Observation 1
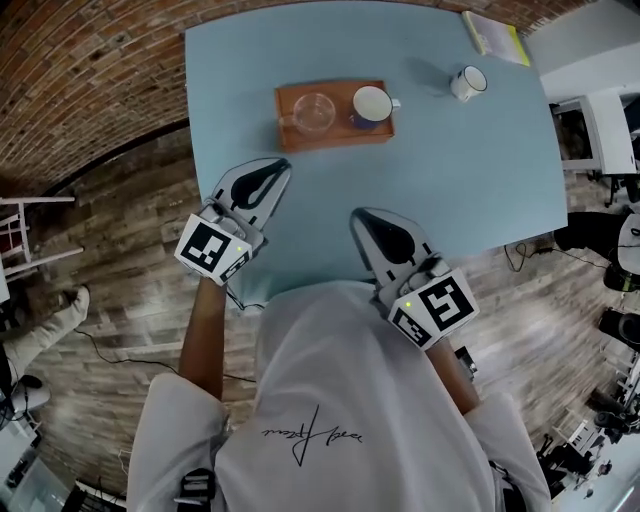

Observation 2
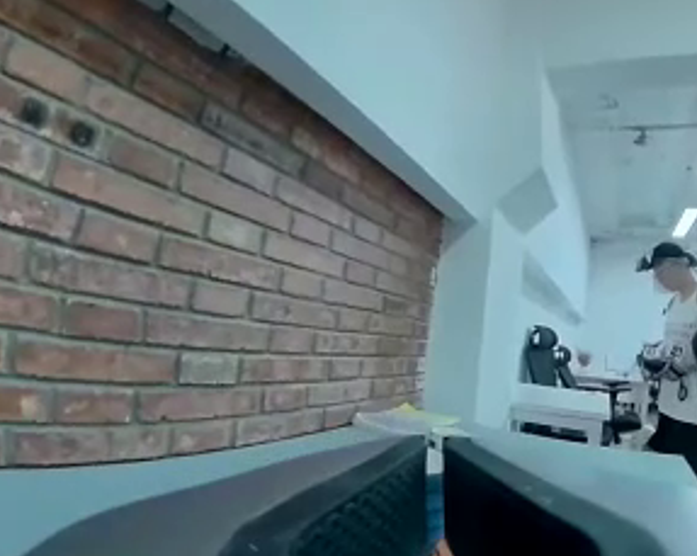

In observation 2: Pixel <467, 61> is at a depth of 101.9 centimetres.
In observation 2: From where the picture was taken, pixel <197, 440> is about 58.6 centimetres away.
